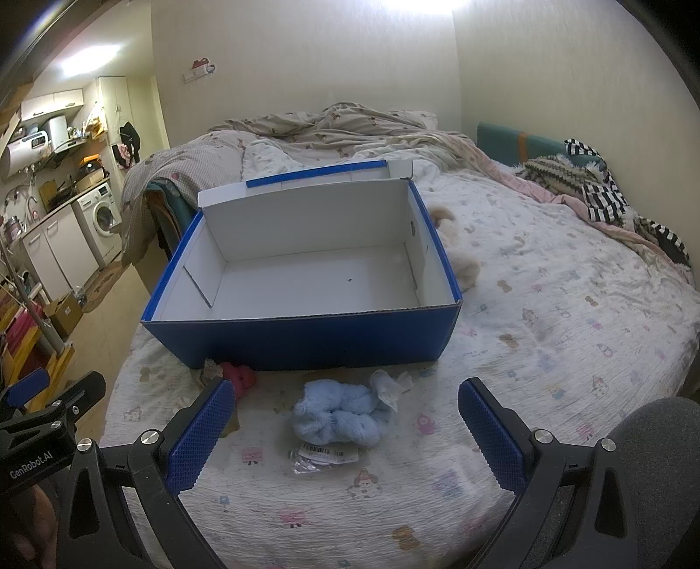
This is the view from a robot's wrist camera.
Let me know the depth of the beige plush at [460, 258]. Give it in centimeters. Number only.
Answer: 37.3
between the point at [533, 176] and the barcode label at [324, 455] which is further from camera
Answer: point at [533, 176]
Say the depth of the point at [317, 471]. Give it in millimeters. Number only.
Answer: 217
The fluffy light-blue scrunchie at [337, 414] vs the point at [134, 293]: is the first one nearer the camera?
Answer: Yes.
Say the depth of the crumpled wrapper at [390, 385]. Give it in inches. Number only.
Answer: 9.4
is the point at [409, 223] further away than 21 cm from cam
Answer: Yes.
